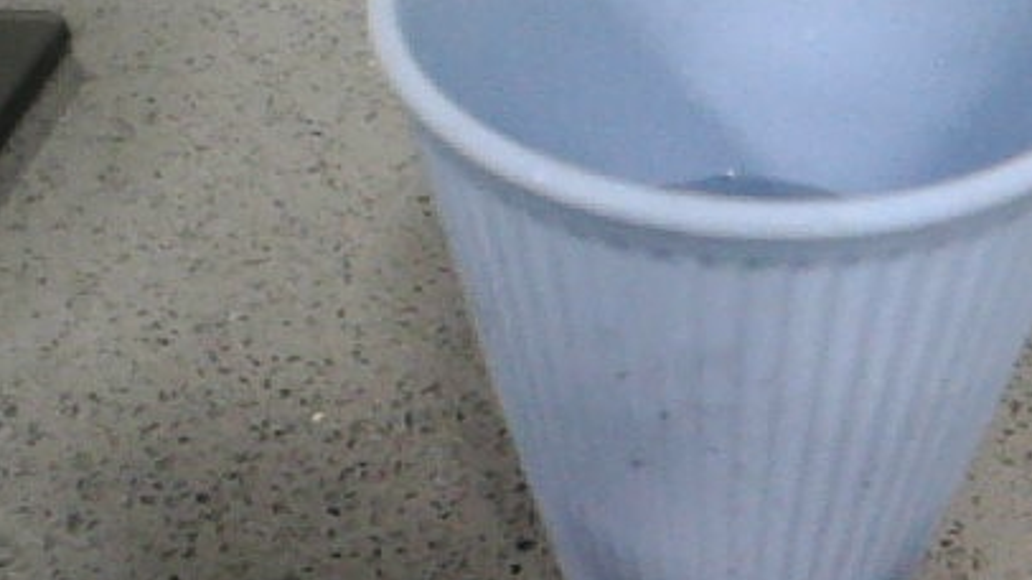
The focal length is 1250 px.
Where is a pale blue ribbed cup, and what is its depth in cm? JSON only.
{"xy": [771, 90], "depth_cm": 18.1}
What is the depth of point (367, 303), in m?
0.25
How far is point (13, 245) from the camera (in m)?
0.26
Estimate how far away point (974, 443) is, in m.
0.16
